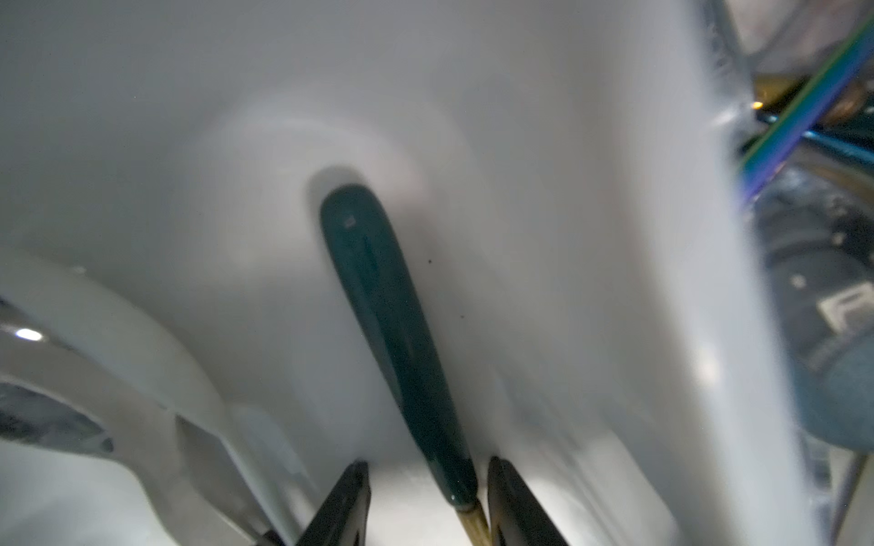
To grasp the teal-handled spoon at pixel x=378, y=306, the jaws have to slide left.
